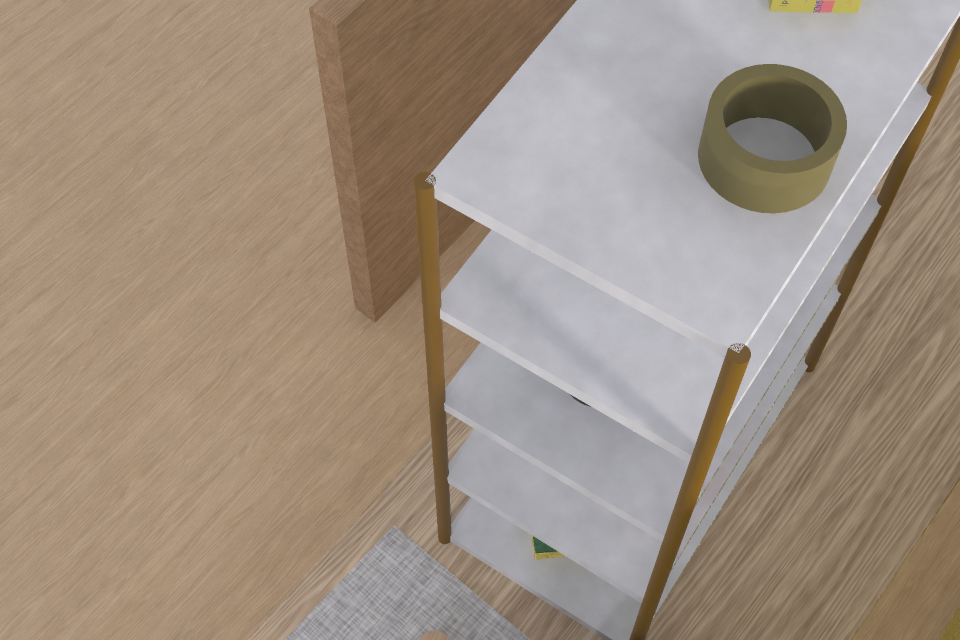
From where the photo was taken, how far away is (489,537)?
5.182ft

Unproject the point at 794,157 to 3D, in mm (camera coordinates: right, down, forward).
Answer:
(231, -119, 981)

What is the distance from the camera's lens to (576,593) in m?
1.55

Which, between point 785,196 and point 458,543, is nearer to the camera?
point 785,196

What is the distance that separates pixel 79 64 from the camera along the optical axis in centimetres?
312.3

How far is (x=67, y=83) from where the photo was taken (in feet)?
10.15

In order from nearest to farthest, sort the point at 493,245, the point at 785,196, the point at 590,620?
the point at 785,196 → the point at 493,245 → the point at 590,620

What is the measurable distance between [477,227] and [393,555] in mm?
1402

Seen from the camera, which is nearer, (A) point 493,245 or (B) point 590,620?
(A) point 493,245

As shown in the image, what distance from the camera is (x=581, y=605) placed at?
1539 mm

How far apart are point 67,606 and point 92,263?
29.64 inches

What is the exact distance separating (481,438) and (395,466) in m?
1.19

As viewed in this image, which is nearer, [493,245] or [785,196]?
[785,196]

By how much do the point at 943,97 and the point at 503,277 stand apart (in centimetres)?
106.6

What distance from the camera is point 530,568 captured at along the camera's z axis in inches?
61.44

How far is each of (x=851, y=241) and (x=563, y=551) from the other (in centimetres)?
43.5

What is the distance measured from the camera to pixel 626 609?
1.54 meters

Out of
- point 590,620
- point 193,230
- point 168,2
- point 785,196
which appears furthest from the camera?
point 168,2

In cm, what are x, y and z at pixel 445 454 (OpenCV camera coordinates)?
(-3.5, 13.8, 137.3)

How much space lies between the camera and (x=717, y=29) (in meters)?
1.04

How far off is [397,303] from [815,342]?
1.29 metres

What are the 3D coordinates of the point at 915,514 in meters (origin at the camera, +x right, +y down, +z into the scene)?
(0.525, 0.234, 1.612)

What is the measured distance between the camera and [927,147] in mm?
1888
